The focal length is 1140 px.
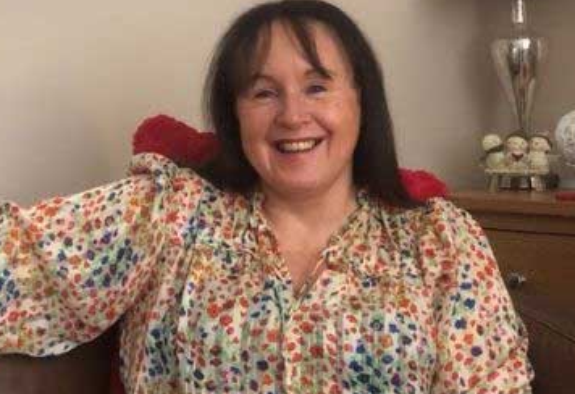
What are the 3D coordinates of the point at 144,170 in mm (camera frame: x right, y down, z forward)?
(-198, -38, 1607)

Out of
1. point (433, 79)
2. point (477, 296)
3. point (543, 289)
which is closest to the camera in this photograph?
point (477, 296)

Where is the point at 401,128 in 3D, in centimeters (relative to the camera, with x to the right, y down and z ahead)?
(26, -16, 258)

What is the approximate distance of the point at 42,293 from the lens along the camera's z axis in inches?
60.0

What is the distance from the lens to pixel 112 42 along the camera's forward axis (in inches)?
81.7

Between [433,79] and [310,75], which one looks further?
[433,79]

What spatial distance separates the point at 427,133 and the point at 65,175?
3.11 feet

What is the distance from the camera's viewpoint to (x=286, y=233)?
5.16 feet

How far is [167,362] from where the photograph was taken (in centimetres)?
151

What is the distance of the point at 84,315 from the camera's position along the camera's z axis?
1.54 metres

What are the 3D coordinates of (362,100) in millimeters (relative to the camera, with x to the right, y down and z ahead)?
(106, -136, 1605)

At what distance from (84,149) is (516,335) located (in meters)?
0.90

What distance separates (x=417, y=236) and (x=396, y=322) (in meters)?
0.15

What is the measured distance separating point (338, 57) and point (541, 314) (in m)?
0.46

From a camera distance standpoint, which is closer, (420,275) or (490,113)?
(420,275)

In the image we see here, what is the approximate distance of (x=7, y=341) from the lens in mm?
1529

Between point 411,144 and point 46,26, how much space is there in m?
0.95

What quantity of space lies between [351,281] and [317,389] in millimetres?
150

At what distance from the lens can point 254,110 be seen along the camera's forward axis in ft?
5.09

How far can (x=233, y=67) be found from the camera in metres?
1.58

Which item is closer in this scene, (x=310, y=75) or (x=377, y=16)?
(x=310, y=75)

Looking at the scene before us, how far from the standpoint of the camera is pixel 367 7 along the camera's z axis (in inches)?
98.4

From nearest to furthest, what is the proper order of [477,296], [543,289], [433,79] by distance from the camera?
[477,296]
[543,289]
[433,79]
